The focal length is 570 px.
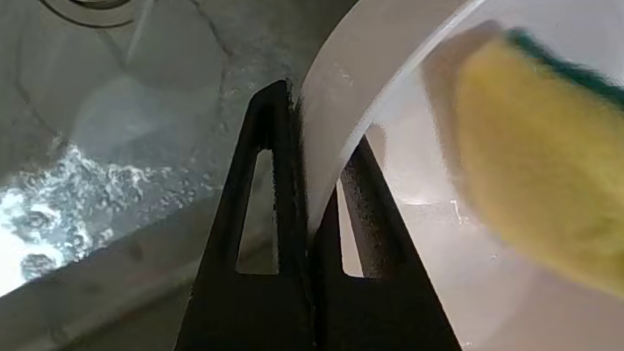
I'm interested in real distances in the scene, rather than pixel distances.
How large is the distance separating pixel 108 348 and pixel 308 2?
336mm

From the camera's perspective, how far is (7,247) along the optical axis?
15.78 inches

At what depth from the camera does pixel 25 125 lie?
41.0cm

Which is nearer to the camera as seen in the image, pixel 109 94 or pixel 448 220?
pixel 448 220

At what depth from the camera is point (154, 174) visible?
1.484 ft

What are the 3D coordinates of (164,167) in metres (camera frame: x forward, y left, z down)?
(0.456, 0.121, -0.007)

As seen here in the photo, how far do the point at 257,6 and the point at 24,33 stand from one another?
198mm

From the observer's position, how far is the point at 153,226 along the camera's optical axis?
1.475 ft

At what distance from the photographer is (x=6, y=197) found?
402 mm

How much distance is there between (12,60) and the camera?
1.338 feet

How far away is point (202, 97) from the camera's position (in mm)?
472

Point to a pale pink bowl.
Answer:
[559, 8]

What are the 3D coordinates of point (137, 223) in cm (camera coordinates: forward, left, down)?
(44.4, 13.9, 3.8)

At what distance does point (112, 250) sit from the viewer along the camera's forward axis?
43.4cm

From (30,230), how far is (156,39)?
18.2 cm

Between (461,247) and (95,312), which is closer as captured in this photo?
(461,247)

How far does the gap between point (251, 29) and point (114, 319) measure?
0.871ft

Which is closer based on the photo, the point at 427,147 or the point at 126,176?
the point at 427,147
